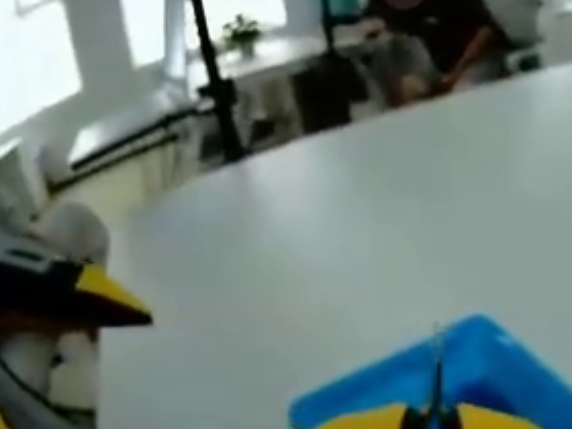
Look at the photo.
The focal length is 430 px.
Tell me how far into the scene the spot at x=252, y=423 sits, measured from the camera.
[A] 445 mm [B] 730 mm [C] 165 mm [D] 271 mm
[D]
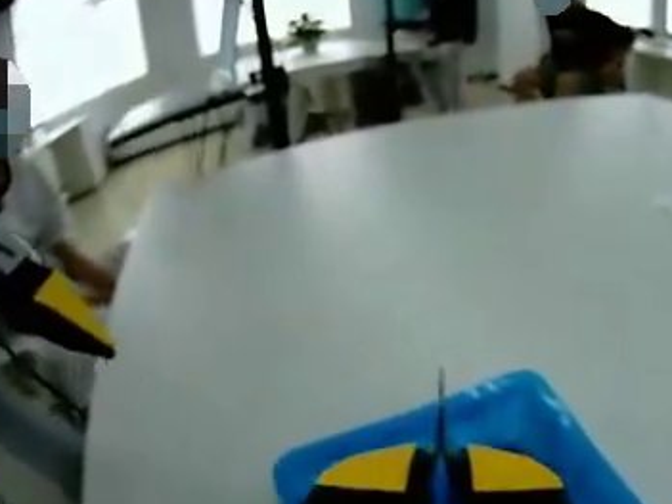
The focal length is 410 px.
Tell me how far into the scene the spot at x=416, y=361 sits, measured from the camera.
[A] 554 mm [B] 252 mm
[B]
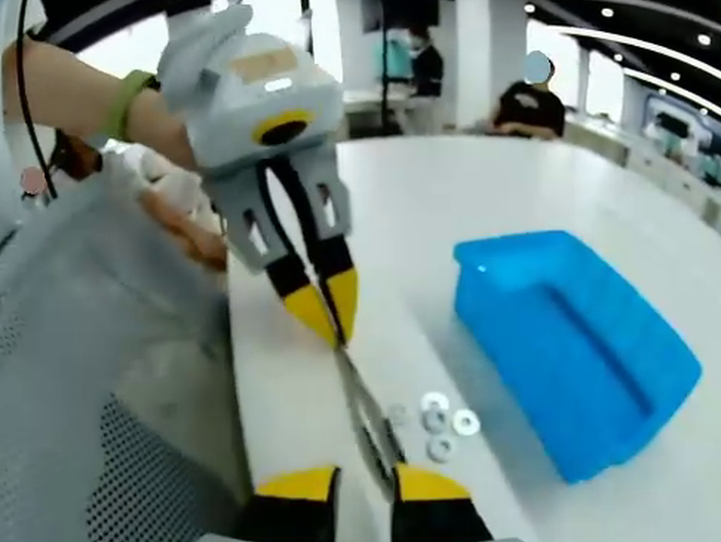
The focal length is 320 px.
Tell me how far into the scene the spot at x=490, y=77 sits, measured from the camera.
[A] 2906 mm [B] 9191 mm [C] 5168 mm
[A]
